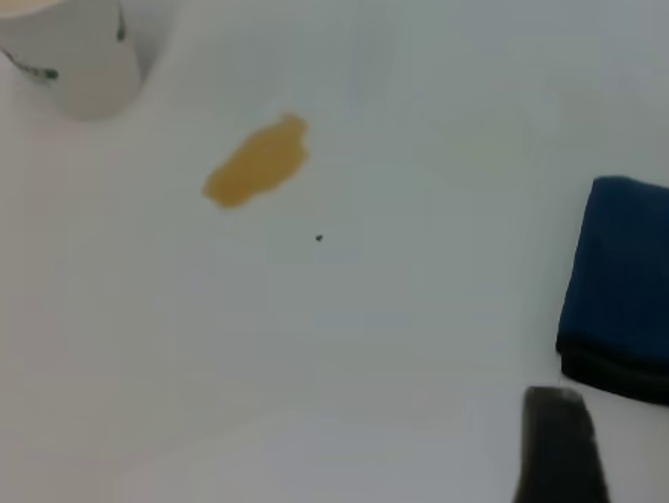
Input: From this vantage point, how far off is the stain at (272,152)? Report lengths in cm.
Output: Approximately 56.6 centimetres
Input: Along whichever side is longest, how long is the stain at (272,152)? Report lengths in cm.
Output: Approximately 7.5 centimetres
